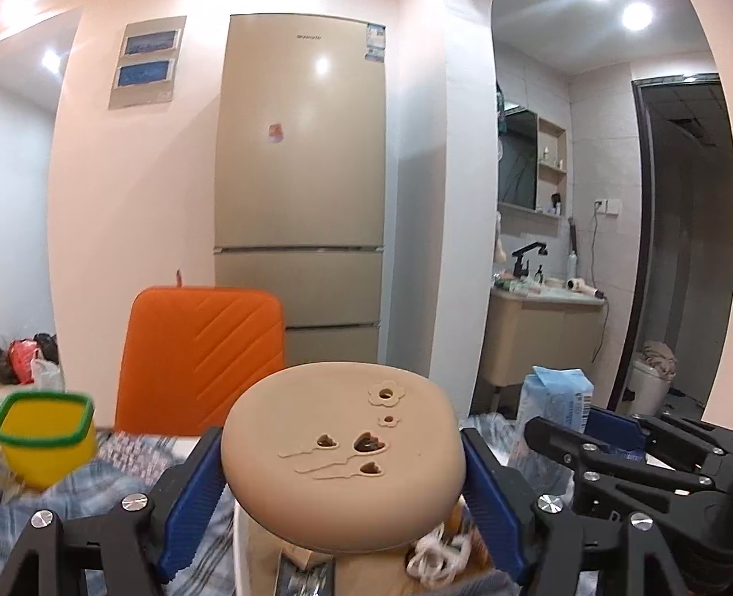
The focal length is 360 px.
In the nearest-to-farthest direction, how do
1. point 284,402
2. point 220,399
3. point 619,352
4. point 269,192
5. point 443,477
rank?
point 443,477 < point 284,402 < point 220,399 < point 269,192 < point 619,352

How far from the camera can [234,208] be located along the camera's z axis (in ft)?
3.126

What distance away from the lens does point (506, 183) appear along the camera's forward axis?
68.19 inches

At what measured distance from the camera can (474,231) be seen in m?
1.285

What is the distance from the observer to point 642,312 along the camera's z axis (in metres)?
1.574

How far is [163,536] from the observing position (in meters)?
0.056

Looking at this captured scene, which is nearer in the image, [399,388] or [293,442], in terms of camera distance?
[293,442]

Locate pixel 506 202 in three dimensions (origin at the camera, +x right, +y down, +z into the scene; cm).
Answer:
(75.4, -52.1, 175.2)

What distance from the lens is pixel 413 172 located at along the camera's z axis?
1.469 metres

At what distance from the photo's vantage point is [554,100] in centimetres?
179.5

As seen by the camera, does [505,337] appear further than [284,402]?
Yes

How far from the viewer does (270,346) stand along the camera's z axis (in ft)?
1.973

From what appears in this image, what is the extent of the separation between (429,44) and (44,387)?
9.367 ft

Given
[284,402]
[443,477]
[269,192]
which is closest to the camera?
[443,477]

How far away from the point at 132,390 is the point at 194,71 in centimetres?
141.1

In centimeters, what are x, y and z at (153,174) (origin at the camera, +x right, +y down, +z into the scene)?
(-90.4, -56.7, 127.1)

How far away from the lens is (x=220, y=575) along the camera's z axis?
0.220 meters

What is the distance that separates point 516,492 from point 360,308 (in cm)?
105.1

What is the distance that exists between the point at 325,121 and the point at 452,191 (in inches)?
20.50

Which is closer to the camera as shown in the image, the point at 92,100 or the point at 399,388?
the point at 399,388

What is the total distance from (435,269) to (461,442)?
1.241 metres

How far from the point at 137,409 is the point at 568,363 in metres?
1.817

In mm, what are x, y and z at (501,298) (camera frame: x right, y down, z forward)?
(568, -7, 1412)
